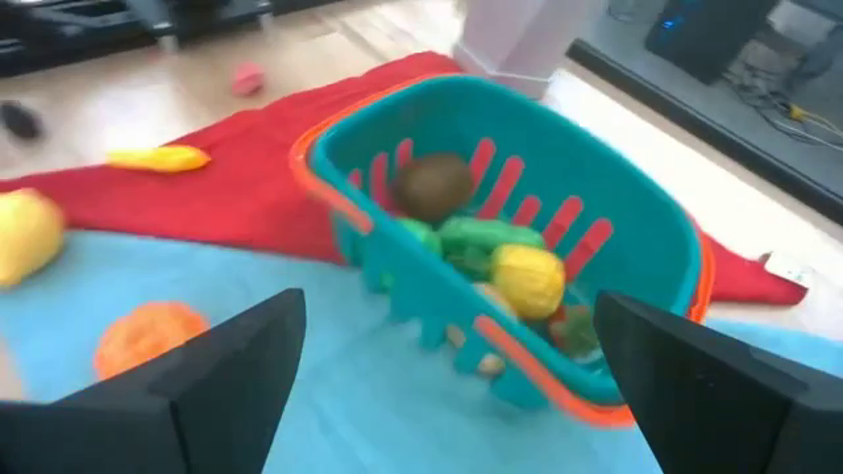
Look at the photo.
If this image were rotated 180 degrees, which side of the yellow toy pineapple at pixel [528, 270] would the gripper be on, right or left?
Right.
Suppose the yellow toy pineapple were carried across to the other side of the gripper. Would the gripper then be to the right of it, as the camera sees it?
Yes.
